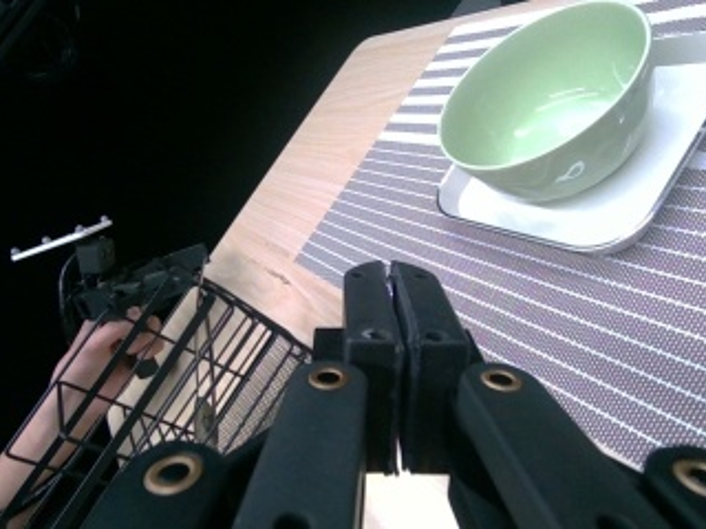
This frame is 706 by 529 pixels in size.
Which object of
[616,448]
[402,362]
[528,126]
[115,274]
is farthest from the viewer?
[115,274]

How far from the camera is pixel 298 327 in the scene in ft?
1.374

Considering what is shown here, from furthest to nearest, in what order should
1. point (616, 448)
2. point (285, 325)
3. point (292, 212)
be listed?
point (292, 212)
point (285, 325)
point (616, 448)

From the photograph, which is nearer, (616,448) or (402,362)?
(402,362)

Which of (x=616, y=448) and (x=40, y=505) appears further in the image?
(x=40, y=505)

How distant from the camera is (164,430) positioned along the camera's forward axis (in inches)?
18.76

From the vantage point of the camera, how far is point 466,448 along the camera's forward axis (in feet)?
0.233

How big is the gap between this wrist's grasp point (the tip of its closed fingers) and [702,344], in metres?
0.185

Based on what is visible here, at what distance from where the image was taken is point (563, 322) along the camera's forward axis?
0.865ft

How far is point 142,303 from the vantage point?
0.426 metres

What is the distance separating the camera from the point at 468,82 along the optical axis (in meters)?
0.323

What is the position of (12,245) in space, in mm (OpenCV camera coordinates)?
(-723, -40, 987)

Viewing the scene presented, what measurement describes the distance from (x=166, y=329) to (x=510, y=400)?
57.3 cm

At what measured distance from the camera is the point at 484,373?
0.238 feet

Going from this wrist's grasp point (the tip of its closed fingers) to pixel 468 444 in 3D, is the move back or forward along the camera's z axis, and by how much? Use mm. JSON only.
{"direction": "back", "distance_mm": 43}

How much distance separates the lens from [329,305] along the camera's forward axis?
40.7cm

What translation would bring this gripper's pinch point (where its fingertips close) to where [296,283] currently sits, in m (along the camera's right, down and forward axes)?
(-0.059, 0.011, 0.343)

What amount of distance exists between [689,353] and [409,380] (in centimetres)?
19.9

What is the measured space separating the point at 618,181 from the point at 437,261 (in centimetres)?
12.3

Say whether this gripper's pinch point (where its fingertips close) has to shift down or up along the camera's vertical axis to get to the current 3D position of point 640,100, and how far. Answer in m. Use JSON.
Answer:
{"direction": "up", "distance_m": 0.090}

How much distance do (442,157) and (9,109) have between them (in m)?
0.936

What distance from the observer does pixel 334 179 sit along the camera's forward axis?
0.512 m

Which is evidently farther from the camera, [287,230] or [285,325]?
[287,230]

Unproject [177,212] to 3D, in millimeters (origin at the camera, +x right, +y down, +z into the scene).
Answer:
(-435, -128, 1172)

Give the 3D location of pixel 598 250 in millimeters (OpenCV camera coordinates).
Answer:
(128, -8, 254)

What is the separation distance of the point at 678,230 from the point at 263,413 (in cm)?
30.5

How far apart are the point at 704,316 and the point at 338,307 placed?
0.806 feet
